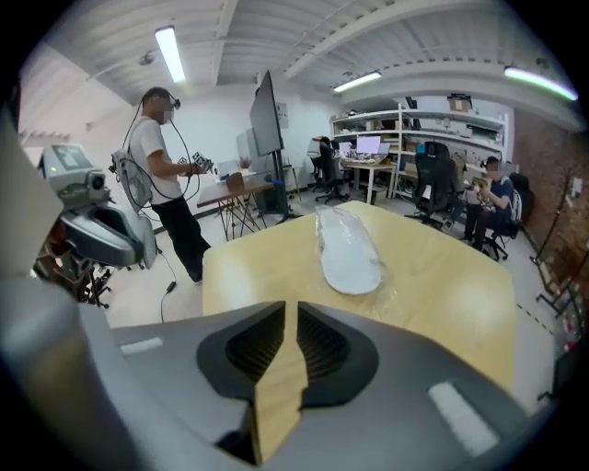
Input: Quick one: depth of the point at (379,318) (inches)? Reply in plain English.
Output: The distance between the lens and the point at (379,318) is 6.3 inches.
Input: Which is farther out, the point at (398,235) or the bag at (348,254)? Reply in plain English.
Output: Checking the point at (398,235) against the bag at (348,254), the farther from the camera turns out to be the point at (398,235).
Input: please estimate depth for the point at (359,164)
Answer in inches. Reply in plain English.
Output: Along the camera's viewing axis, the point at (359,164) is 87.9 inches out.
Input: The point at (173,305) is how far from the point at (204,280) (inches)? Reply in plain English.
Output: Straight-line distance, the point at (204,280) to the point at (173,305): 47.2 inches.
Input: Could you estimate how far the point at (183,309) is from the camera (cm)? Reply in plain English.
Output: Relative to the camera, the point at (183,309) sits at a depth of 88.7 centimetres.
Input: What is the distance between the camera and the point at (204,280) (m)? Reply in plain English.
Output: The distance from the camera to the point at (204,280) is 0.256 metres.
